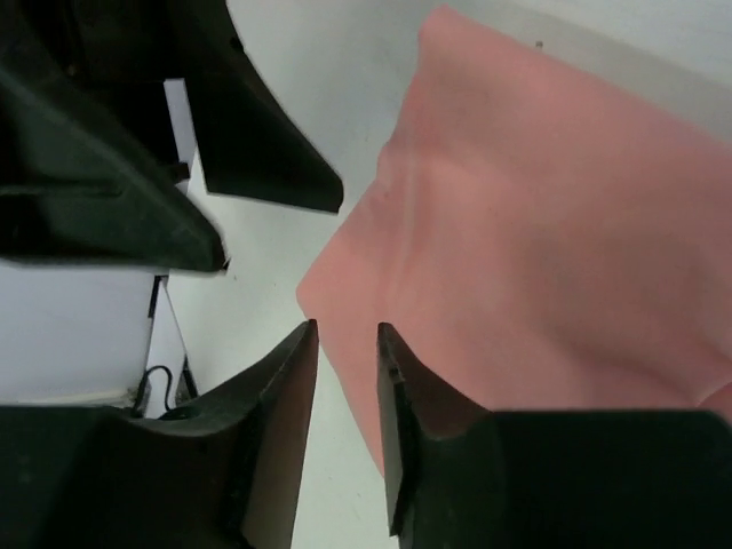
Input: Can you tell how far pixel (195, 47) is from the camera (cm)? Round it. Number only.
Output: 18
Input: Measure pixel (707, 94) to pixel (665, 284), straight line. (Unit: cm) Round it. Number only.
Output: 7
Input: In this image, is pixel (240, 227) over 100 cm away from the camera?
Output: no
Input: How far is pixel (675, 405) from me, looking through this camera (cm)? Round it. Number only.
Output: 16
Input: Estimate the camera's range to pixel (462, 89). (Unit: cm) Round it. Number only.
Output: 24
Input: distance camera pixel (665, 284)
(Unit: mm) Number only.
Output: 168
